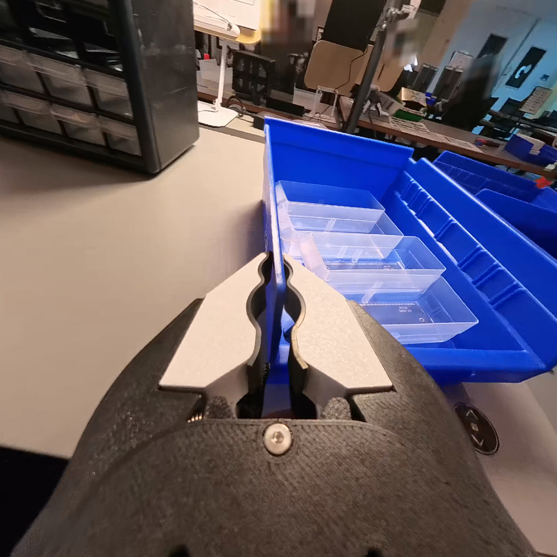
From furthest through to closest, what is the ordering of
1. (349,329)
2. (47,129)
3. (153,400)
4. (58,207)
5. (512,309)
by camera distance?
(47,129), (58,207), (512,309), (349,329), (153,400)

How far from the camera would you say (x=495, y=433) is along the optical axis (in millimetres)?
183

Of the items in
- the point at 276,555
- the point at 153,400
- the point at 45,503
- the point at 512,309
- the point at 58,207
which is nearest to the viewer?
the point at 276,555

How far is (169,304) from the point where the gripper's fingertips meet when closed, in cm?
11.3

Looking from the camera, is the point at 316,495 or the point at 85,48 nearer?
the point at 316,495

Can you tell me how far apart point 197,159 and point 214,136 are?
5.05 inches

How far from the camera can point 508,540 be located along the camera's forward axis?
0.041 m

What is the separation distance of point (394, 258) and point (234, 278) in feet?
0.805

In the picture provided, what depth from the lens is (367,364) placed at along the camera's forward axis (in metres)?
0.072

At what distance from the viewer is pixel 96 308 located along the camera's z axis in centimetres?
18.9

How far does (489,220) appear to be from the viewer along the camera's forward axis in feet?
0.722

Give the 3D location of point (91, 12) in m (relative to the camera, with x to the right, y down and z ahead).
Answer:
(-0.183, -0.260, 0.229)

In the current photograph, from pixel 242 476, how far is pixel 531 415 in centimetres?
28.2

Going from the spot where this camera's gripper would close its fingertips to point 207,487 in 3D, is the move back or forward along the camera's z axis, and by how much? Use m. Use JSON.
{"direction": "back", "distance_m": 0.110}

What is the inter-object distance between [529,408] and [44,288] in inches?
16.70

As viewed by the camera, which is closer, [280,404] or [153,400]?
[153,400]

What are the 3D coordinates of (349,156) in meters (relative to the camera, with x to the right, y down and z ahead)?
(0.097, -0.167, 0.319)

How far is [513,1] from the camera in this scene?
14.260 feet

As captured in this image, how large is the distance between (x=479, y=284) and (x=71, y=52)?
0.492 meters

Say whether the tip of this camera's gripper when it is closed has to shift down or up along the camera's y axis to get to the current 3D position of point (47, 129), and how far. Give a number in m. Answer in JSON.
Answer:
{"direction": "up", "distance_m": 0.191}

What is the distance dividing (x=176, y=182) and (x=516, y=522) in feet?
1.514

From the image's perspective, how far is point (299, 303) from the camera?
0.326ft

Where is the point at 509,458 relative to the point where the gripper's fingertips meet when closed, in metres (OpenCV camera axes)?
(0.172, 0.148, 0.020)

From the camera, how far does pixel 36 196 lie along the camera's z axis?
0.864 feet

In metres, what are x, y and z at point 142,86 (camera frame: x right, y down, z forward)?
(-0.152, -0.215, 0.262)

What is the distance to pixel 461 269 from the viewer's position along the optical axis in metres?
0.232
